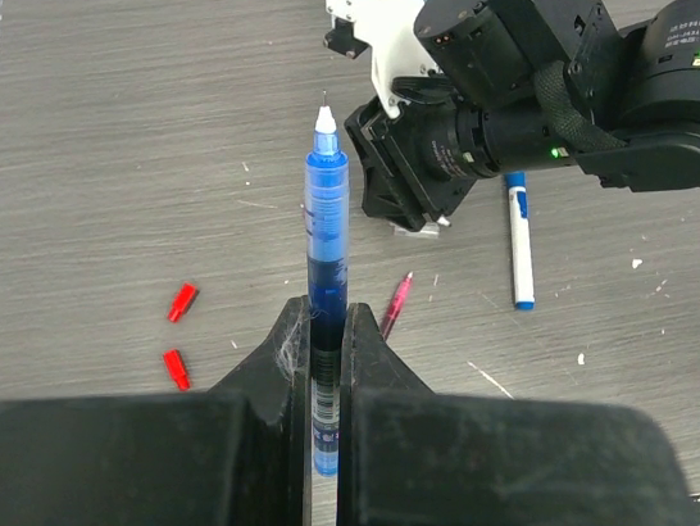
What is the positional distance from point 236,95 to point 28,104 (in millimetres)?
206

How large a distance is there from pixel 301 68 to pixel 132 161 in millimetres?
191

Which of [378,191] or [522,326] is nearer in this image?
[378,191]

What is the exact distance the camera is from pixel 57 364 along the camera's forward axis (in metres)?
0.408

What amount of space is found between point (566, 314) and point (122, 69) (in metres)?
0.486

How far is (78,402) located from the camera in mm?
35

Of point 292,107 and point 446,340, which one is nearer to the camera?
point 446,340

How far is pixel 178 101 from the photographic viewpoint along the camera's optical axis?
48.6 cm

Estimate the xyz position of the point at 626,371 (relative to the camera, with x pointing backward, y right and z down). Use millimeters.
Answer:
(-433, 233, 91)

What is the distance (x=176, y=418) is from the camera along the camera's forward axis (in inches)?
1.34

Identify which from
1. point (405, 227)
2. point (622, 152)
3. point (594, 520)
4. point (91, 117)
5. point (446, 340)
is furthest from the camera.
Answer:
point (91, 117)

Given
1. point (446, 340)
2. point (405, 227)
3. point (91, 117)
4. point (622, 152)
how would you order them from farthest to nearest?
point (91, 117)
point (446, 340)
point (405, 227)
point (622, 152)

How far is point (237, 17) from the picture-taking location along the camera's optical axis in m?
0.518

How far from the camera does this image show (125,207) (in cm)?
45.1

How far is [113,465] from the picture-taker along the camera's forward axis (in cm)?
3.2

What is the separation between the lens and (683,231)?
47.3 centimetres

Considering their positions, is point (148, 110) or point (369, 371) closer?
point (369, 371)

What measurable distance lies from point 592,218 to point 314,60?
31.1cm

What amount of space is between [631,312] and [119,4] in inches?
23.28

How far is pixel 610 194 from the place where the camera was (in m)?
0.480

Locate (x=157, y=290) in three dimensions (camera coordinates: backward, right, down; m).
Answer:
(-0.430, -0.168, 0.024)

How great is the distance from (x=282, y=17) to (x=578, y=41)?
0.375 metres

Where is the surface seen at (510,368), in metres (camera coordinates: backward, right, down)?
(-0.428, 0.134, 0.088)
